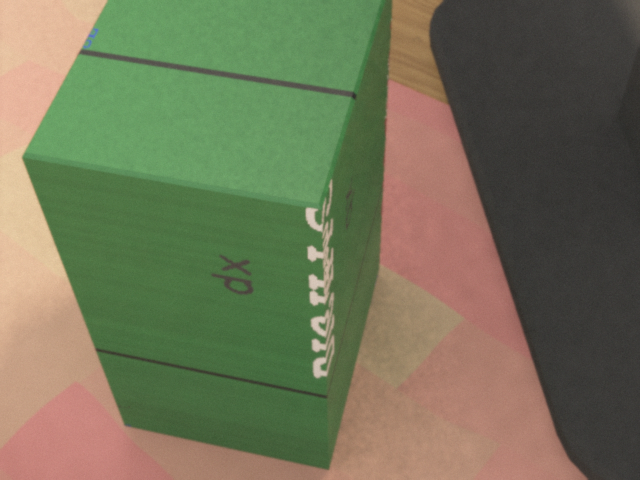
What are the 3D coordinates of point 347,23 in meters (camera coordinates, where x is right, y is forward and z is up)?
(0.006, 0.229, 0.049)

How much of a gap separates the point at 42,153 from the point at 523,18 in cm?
24.3

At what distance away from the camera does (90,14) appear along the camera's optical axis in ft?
1.373

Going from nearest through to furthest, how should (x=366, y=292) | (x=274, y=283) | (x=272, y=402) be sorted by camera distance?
(x=274, y=283) < (x=272, y=402) < (x=366, y=292)

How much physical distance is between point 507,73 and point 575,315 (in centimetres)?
10.7

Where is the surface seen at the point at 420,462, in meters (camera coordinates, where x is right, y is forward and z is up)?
(0.029, 0.298, -0.065)

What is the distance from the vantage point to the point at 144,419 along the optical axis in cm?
29.8

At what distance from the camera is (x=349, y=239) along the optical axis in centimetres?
24.8

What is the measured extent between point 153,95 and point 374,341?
134 mm

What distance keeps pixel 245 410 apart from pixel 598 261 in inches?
4.99

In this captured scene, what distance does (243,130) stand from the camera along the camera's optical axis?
0.210 meters

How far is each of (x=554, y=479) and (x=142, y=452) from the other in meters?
0.121

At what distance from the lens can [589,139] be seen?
35.8 cm

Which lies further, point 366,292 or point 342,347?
point 366,292

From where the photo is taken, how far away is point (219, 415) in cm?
28.4

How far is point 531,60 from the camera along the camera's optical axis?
382mm

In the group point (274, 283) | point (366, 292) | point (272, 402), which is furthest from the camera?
point (366, 292)

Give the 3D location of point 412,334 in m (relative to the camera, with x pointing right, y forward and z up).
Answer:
(0.030, 0.324, -0.030)

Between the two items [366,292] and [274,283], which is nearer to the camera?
[274,283]

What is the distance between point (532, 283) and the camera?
0.322m

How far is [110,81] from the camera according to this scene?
219mm

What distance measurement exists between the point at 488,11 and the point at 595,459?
190mm
